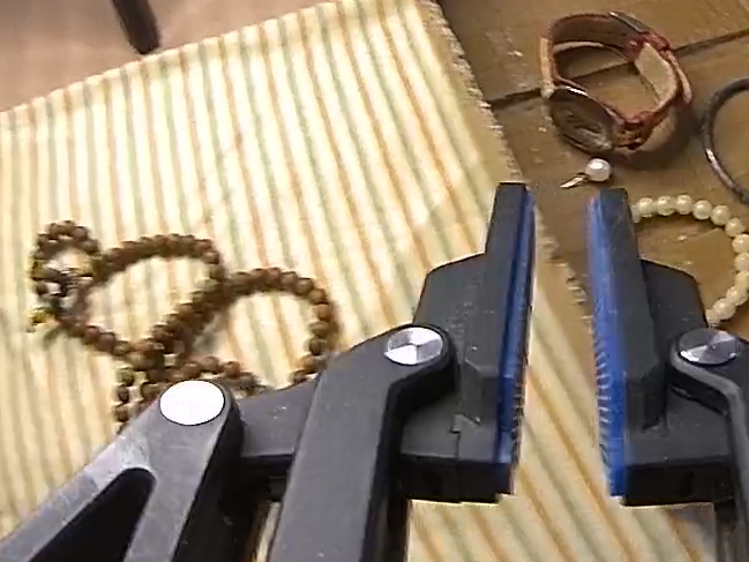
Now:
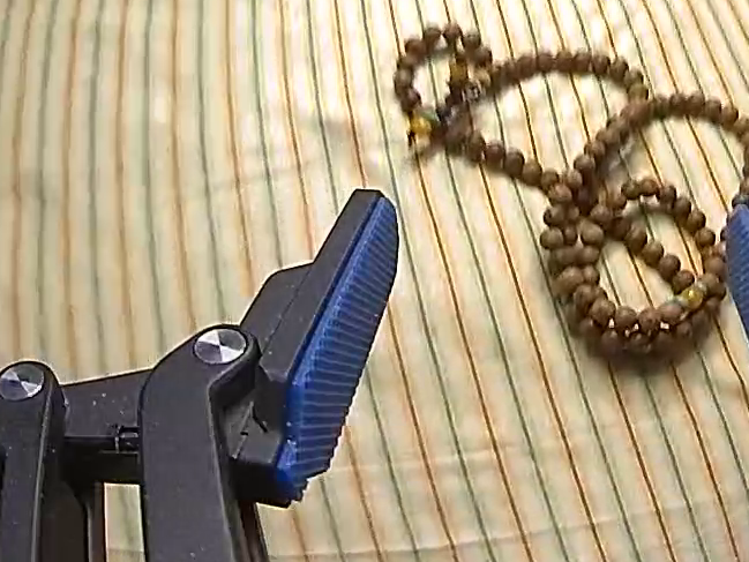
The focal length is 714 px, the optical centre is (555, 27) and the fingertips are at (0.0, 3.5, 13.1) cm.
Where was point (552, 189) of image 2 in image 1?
[135, 366]
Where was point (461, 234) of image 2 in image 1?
[72, 405]
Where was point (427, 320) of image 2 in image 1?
[50, 477]
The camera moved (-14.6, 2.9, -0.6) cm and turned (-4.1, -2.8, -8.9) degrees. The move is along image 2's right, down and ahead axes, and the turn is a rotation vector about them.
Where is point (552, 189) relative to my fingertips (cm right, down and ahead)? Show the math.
Same point in image 1: (135, 366)
Lens distortion: too large to triangulate
Depth ≈ 21.0 cm
Right of the camera = (x - centre x) * depth / focal length = (552 - 555) * 21.0 / 714 = -0.1 cm
Down from the camera = (y - centre y) * depth / focal length = (189 - 27) * 21.0 / 714 = 4.8 cm
From the fingertips = (right, down, depth) - fingertips = (-0.1, 4.8, 21.0) - (0.0, 3.5, 13.1) = (-0.1, 1.3, 7.9) cm
If I closed now, would that point be between the fingertips? no
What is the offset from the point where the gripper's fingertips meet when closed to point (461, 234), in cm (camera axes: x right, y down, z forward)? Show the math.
Same point in image 1: (72, 405)
Lens distortion: too large to triangulate
Depth ≈ 19.8 cm
Right of the camera ≈ -2.7 cm
Down from the camera ≈ 6.0 cm
From the fingertips = (right, down, depth) - fingertips = (-2.7, 6.0, 19.8) - (0.0, 3.5, 13.1) = (-2.7, 2.5, 6.7) cm
If I closed now, would that point be between the fingertips? no
